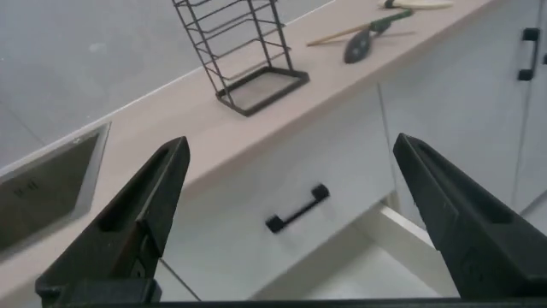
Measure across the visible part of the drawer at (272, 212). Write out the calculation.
Actual span ≈ 37.0 cm
Opposite edges: (174, 270), (387, 145)
Span in pixels = √((387 - 174)² + (270 - 145)²) = 247 px
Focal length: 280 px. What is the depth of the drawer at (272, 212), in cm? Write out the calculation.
Distance = focal length · actual span / span in pixels = 280 · 37.0 / 247 = 41.9 cm
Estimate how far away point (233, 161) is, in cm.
32.8
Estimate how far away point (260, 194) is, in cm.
38.1
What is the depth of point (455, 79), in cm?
47.8
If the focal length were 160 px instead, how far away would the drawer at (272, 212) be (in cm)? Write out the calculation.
Distance = focal length · actual span / span in pixels = 160 · 37.0 / 247 = 24.0 cm
